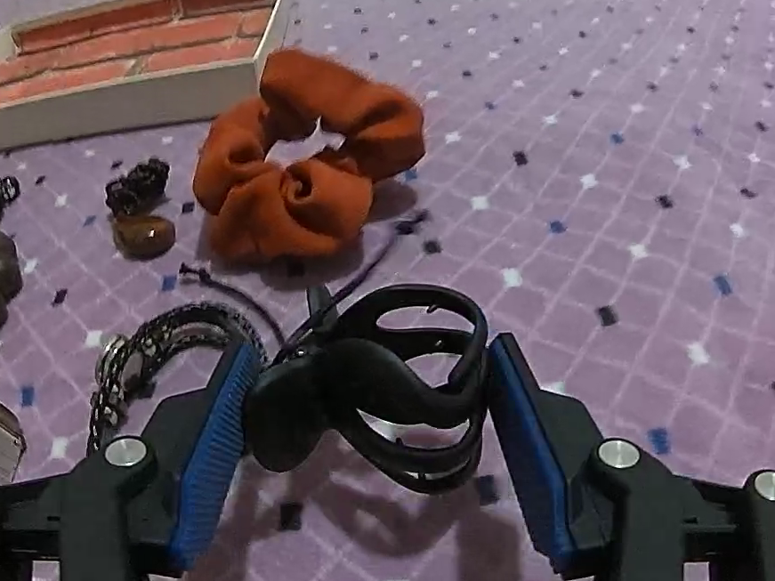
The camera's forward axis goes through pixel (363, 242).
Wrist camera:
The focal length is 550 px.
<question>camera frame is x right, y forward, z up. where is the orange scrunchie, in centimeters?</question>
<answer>(-3.3, 19.1, 0.1)</answer>
